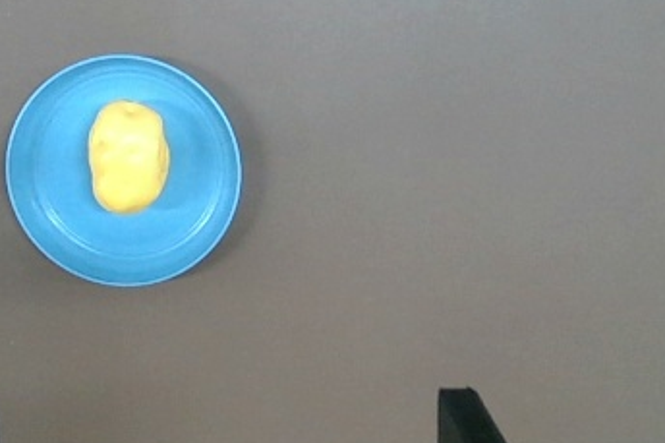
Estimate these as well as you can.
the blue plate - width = 19.8 cm
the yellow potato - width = 6.3 cm
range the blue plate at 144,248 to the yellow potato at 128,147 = 10.7 cm
